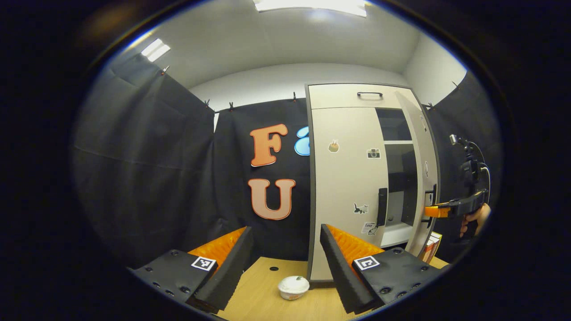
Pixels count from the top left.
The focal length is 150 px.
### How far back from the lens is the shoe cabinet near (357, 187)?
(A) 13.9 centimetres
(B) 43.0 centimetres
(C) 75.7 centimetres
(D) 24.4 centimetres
B

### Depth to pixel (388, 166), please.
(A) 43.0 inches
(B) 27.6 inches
B

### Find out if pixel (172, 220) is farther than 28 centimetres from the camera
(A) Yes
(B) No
A

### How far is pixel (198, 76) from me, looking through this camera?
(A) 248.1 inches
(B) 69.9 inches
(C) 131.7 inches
B

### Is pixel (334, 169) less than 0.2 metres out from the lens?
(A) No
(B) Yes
A

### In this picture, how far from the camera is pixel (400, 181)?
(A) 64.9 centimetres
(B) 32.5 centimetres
A

